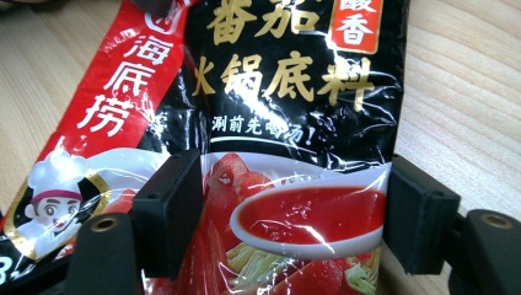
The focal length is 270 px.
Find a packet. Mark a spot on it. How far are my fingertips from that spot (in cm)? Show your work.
Where the fingertips would meet: pixel (280, 168), depth ~ 11.2 cm
Packet: pixel (297, 59), depth ~ 8.2 cm
Ahead = object depth - fingertip depth = 8.2 - 11.2 = -3.0 cm
Right of the fingertips ~ 0.3 cm
Down from the fingertips ~ -3.6 cm
Total distance = sqrt(ahead**2 + right**2 + down**2) = sqrt((-3.0)**2 + 0.3**2 + (-3.6)**2) = 4.7 cm
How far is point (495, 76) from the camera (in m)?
0.109
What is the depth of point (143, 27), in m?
0.113
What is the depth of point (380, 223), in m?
0.072
